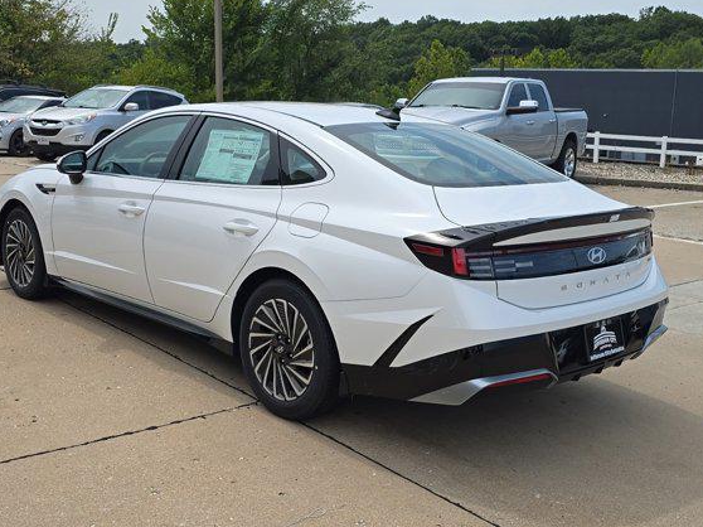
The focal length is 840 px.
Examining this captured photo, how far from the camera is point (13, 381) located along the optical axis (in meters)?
4.67

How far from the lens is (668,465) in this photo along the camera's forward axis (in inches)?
159

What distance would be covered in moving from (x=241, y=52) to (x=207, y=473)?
30.9 meters

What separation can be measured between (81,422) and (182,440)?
1.80 ft

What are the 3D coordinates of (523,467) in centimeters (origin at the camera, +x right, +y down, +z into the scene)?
(80, 95, 393)

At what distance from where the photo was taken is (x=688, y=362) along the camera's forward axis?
5690mm

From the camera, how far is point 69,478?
11.7 feet

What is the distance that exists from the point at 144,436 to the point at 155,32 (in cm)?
3136

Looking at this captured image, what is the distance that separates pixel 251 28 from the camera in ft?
109

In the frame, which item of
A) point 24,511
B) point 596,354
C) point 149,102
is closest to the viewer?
point 24,511

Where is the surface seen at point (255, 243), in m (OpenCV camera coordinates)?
(-0.50, -0.10, 4.38)

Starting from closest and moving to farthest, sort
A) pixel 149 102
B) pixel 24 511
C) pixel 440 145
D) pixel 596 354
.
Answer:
pixel 24 511
pixel 596 354
pixel 440 145
pixel 149 102

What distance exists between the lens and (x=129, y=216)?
5.23 metres

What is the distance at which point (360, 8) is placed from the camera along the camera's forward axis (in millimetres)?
44535

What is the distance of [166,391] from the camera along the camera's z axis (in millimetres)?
4651

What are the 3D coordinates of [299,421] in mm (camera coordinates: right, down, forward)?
(-267, 808, 4292)

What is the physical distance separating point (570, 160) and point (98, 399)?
46.6 ft

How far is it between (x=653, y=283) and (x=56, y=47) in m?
33.0

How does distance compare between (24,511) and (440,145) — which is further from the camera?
(440,145)

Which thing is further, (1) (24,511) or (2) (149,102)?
(2) (149,102)

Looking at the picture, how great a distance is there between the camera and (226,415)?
4364mm

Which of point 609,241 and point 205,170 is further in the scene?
point 205,170

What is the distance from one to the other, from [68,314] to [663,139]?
18.3 m
